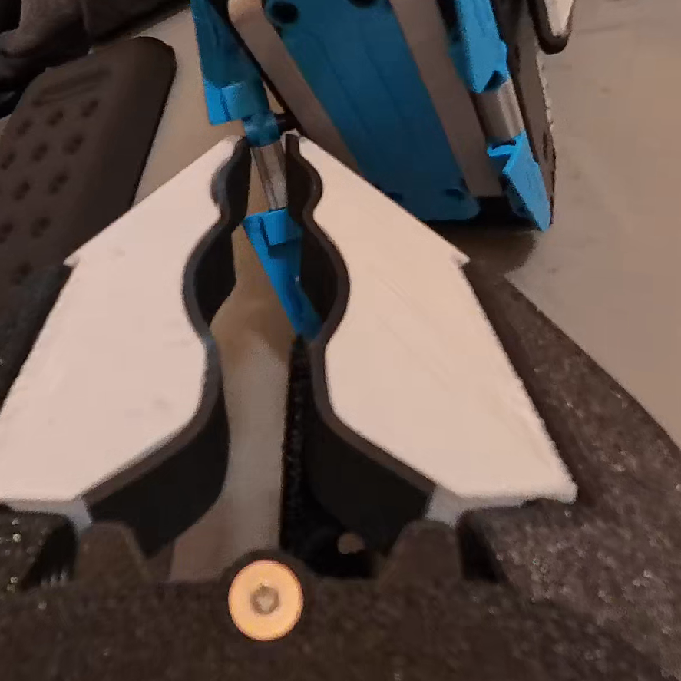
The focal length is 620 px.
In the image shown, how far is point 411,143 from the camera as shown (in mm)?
135

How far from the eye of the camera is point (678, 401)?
15.0cm

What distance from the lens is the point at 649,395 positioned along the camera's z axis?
0.152 m

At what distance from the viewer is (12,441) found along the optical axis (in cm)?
6.9

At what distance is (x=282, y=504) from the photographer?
176mm

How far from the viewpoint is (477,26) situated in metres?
0.102

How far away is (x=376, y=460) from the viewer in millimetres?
72

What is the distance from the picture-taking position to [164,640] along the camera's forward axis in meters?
0.054

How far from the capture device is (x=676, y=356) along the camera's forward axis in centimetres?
15.2
